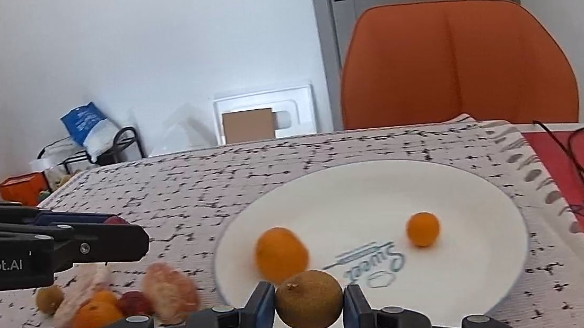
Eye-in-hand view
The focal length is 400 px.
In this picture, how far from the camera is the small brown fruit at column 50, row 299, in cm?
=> roughly 27 centimeters
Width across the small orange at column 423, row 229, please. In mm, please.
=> roughly 26 millimeters
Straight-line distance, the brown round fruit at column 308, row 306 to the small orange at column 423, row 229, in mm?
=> roughly 167 millimeters
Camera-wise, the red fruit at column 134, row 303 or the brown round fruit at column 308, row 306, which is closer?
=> the brown round fruit
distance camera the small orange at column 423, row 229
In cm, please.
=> roughly 27 centimeters
